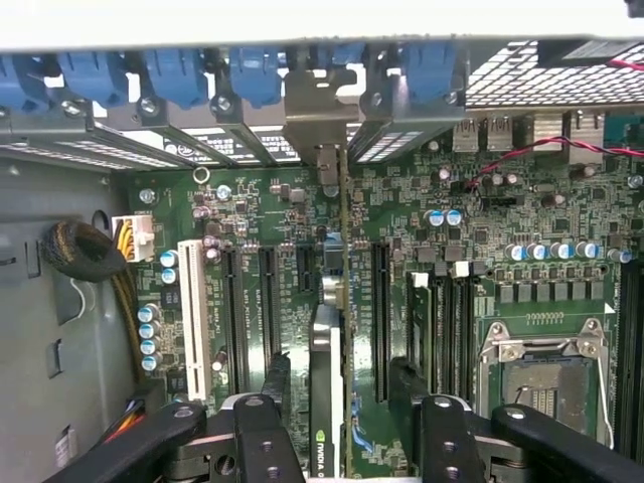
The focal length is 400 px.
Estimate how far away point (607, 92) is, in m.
0.162
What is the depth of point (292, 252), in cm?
22.0
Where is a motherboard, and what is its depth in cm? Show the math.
Location: (486, 281)
Edge pixels: (153, 335), (620, 289)
Span in the image = sqrt((620 - 153)**2 + (335 - 289)**2) = 469 px
Real span ~ 26.7 cm
Distance from the camera = focal length * real span / span in the image = 400 * 26.7 / 469 = 22.8 cm
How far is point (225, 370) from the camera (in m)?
0.224
